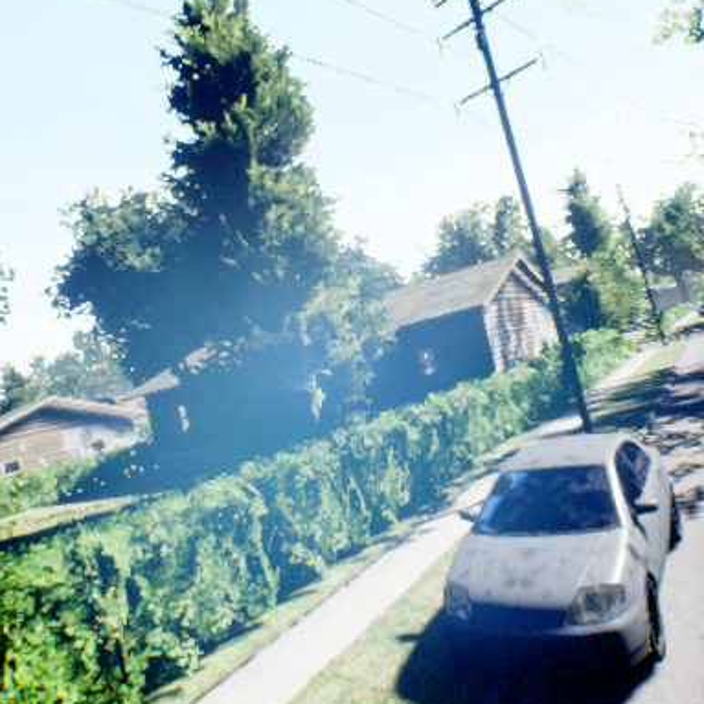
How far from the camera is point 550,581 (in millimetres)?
5561

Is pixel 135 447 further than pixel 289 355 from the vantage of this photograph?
Yes

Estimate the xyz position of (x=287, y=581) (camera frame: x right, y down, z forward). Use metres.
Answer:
(-1.08, 3.82, 10.29)

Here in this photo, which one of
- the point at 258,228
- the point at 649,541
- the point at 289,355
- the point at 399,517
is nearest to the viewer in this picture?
the point at 649,541

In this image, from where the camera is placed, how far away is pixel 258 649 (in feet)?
25.1

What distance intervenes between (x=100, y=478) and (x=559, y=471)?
3259cm

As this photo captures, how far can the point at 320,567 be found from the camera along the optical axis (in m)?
9.63

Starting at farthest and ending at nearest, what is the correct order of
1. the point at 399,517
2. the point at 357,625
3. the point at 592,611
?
the point at 399,517
the point at 357,625
the point at 592,611

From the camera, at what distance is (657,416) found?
17243 millimetres

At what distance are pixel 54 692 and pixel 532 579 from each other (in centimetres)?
469

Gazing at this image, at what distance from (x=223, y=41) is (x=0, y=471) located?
26.7 m

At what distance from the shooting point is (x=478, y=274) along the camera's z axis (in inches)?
1009

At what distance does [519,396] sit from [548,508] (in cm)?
1395

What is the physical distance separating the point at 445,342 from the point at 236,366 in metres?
8.26

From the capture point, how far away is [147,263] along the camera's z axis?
146ft

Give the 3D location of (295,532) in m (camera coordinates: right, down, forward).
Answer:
(-0.90, 2.81, 9.62)

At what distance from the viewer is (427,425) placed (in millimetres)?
14139

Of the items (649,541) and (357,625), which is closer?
(649,541)

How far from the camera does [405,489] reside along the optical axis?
12.9 meters

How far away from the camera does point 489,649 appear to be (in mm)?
5566

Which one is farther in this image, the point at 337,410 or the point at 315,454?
the point at 337,410

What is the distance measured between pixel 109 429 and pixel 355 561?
32.2 m

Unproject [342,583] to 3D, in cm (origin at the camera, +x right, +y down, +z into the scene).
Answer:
(-14, 347, 928)
